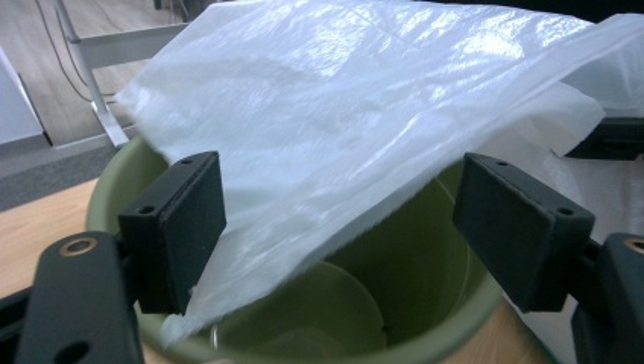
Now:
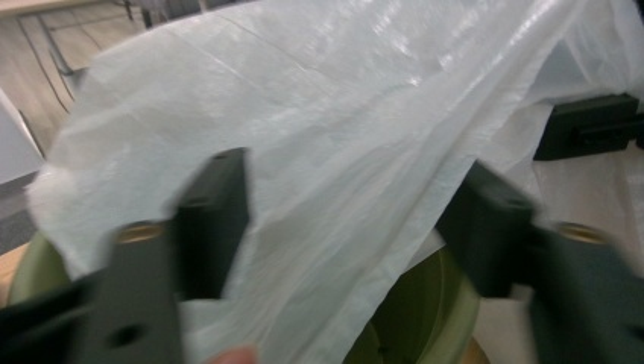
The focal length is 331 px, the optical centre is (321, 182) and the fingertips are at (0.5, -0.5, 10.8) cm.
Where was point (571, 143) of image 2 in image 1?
[595, 148]
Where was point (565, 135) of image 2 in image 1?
[594, 141]
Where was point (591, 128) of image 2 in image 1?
[613, 139]
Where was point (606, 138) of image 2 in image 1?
[622, 149]
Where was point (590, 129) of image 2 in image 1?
[612, 139]
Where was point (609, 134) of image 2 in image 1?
[624, 146]
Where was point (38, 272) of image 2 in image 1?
[111, 197]
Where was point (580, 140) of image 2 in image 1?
[602, 147]
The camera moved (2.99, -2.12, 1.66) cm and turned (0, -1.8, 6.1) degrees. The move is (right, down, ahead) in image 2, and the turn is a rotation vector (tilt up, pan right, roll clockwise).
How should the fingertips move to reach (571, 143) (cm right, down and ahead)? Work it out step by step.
Match in image 1: (595, 148)
Lens distortion: small
Corrected for the turn = (595, 148) rotated by (0, 1.8, -6.1) degrees = (608, 117)
Disparity in x = 608 - 571 = 37 px
Pixels from centre = 608 - 321 = 287 px
Depth = (focal length * move right - pixels from centre * move ahead) / disparity = (331 * 2.99 - 287 * 1.66) / 37 = (989.69 - 476.42) / 37 = 513.27 / 37 = 13.9 cm
Right of the camera = (x - centre x) * depth / focal length = (571 - 321) * 13.9 / 331 = 10.5 cm
Down from the camera = (y - centre y) * depth / focal length = (143 - 182) * 13.9 / 331 = -1.6 cm
From the fingertips = (right, down, depth) - fingertips = (10.5, -1.6, 13.9) - (0.5, -0.5, 10.8) = (10.0, -1.1, 3.1) cm
Between the fingers? no
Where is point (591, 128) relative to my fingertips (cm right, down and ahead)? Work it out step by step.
Match in image 1: (613, 139)
Lens distortion: small
Corrected for the turn = (613, 139) rotated by (0, 1.8, -6.1) degrees = (626, 106)
Disparity in x = 626 - 591 = 35 px
Pixels from centre = 626 - 321 = 305 px
Depth = (focal length * move right - pixels from centre * move ahead) / disparity = (331 * 2.99 - 305 * 1.66) / 35 = (989.69 - 506.3) / 35 = 483.39 / 35 = 13.8 cm
Right of the camera ≈ 11.4 cm
Down from the camera ≈ -2.3 cm
From the fingertips = (right, down, depth) - fingertips = (11.4, -2.3, 13.8) - (0.5, -0.5, 10.8) = (10.9, -1.8, 3.0) cm
Between the fingers? no
